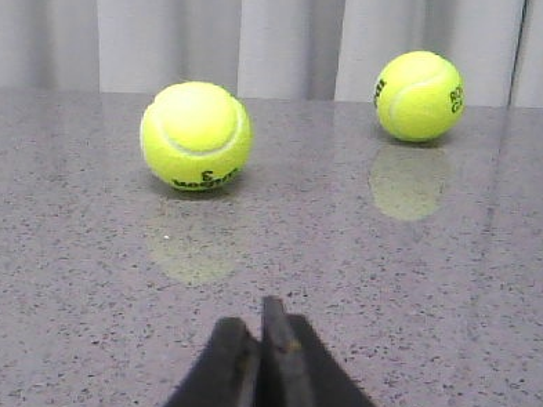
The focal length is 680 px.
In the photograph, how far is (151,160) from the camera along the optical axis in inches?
15.06

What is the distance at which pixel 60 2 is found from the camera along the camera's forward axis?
1.989 feet

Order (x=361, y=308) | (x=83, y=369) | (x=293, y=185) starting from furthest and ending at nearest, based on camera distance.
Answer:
(x=293, y=185)
(x=361, y=308)
(x=83, y=369)

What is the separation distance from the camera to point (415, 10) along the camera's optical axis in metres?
0.598

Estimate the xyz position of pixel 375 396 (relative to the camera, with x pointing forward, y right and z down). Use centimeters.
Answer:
(23.6, 3.6, 6.7)

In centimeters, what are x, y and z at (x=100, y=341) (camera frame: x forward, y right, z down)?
(26.1, -6.6, 5.3)

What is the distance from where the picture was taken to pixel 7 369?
24.3cm

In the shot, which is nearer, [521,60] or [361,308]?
[361,308]

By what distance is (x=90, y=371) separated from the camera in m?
0.243

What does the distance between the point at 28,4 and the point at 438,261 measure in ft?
1.482

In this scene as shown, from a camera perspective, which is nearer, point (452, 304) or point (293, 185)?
point (452, 304)

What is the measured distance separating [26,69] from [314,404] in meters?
0.607

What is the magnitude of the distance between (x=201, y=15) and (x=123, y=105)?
110mm

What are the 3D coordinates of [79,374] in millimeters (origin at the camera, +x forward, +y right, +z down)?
(242, -69, 61)

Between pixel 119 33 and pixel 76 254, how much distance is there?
333mm

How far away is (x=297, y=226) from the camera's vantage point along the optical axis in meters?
0.364

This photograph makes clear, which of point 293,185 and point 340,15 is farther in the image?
point 340,15

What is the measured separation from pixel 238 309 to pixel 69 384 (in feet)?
0.252

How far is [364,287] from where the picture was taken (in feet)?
1.003

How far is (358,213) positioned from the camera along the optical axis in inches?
15.06

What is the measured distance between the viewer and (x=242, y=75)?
0.617 m

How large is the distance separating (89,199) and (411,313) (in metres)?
0.198

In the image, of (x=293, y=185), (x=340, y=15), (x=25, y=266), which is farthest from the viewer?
(x=340, y=15)
